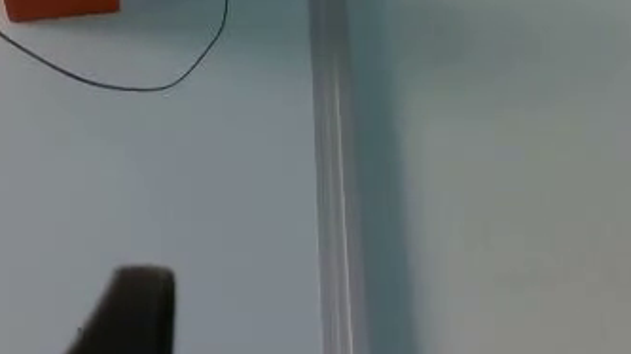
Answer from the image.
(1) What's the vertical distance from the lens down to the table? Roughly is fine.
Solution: 15 inches
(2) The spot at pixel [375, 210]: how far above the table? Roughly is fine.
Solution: 0 inches
